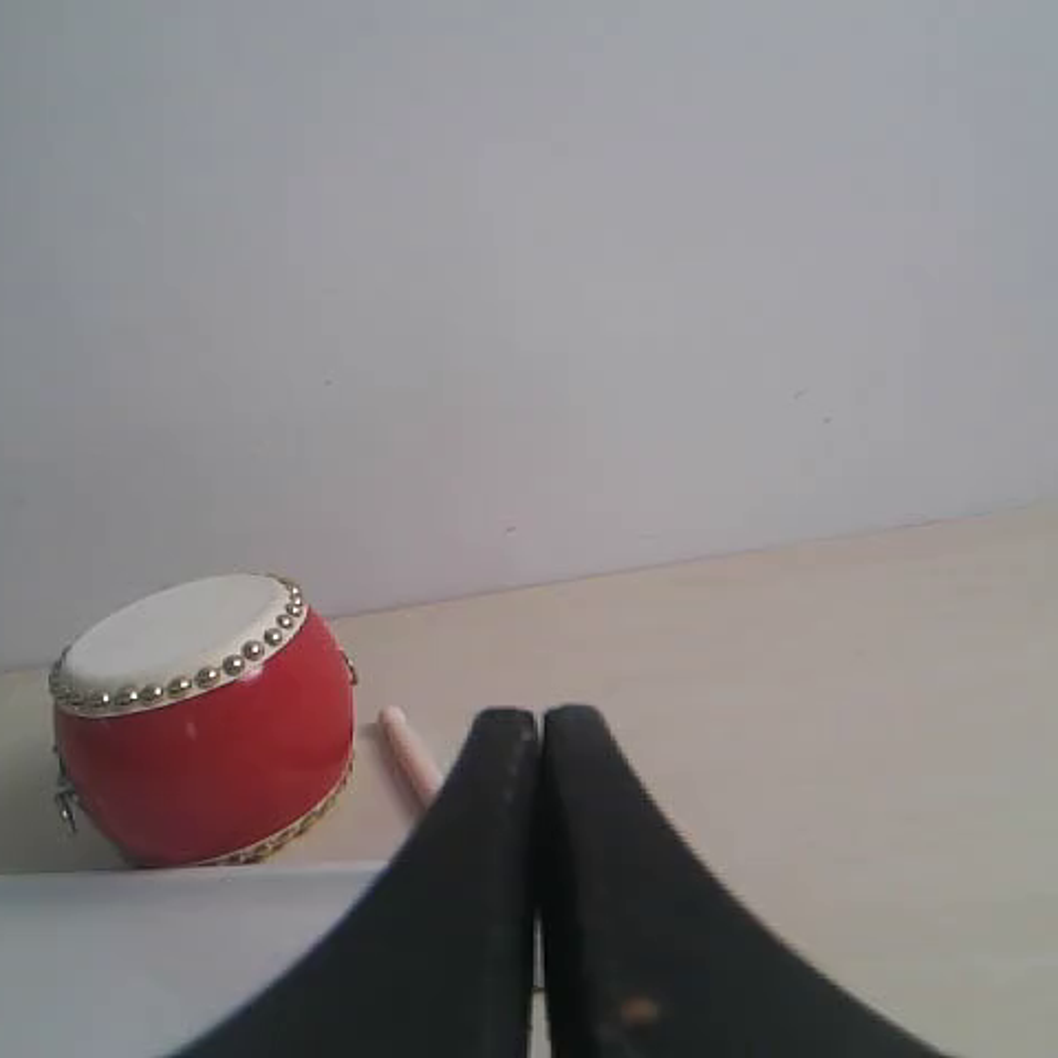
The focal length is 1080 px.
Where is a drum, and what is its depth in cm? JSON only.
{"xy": [201, 717], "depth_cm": 49.4}
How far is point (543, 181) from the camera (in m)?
0.612
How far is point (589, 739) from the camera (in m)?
0.106
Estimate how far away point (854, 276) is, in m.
0.622
